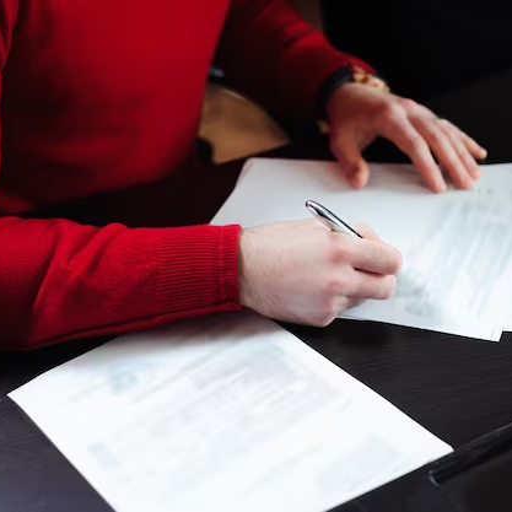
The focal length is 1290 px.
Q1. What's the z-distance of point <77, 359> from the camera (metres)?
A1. Approximately 0.92 m.

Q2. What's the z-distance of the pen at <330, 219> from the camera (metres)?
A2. Approximately 0.95 m.

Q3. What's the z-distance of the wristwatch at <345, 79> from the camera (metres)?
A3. Approximately 1.19 m.

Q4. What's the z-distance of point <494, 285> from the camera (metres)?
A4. Approximately 0.96 m.

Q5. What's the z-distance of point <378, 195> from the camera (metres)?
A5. Approximately 1.07 m.

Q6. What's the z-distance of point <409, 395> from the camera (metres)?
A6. Approximately 0.87 m.

